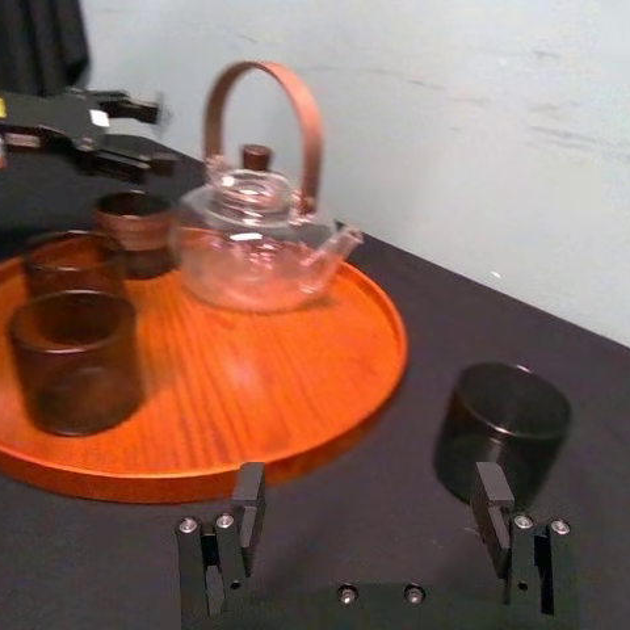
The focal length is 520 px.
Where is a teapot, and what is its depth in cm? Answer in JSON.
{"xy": [253, 246], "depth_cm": 40.3}
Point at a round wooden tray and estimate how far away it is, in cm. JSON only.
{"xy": [280, 390], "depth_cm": 35.3}
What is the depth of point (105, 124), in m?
0.426
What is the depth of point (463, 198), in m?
0.558
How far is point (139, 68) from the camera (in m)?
0.872
